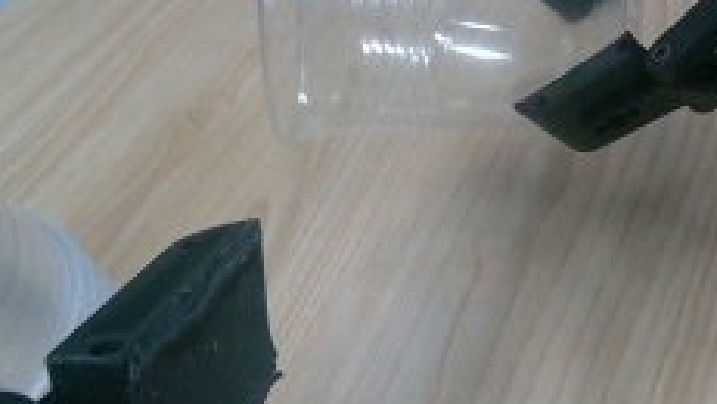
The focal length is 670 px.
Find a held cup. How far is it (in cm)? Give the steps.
Position in the image: (417, 17)
Opposite edges: (259, 4), (637, 4)
Apparent span = 637 - 259 = 378 px
True span ≈ 9.5 cm
Depth = focal length × true span / apparent span = 670 × 9.5 / 378 = 16.8 cm
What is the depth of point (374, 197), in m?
0.265
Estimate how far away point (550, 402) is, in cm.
20.4
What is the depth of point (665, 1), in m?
0.320
